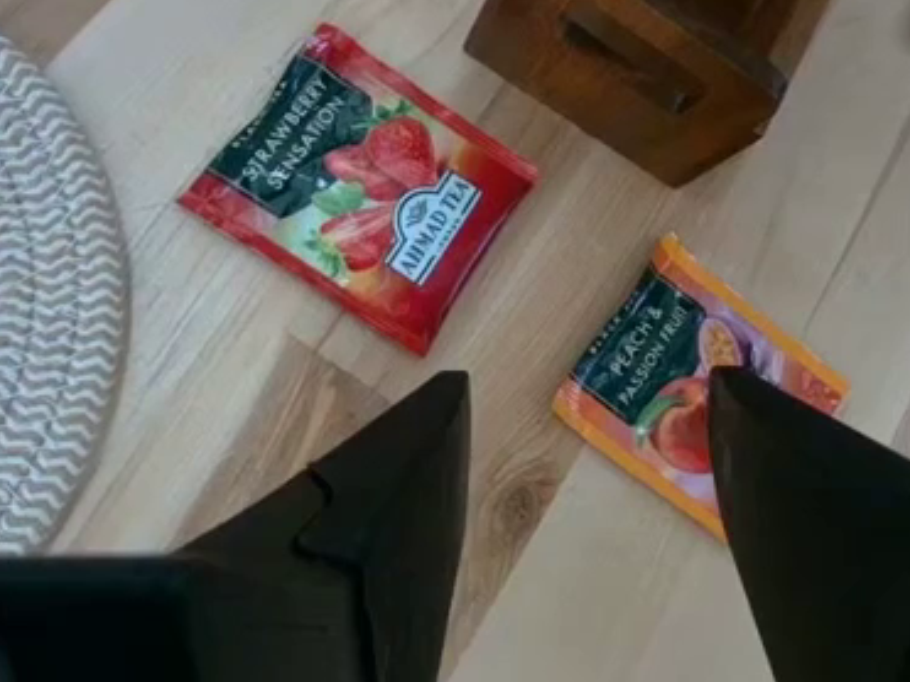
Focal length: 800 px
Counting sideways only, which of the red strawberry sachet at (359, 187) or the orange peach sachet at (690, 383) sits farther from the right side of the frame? the red strawberry sachet
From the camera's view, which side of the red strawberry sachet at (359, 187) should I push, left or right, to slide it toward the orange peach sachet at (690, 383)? left
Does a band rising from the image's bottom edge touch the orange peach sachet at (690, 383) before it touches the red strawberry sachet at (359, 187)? yes
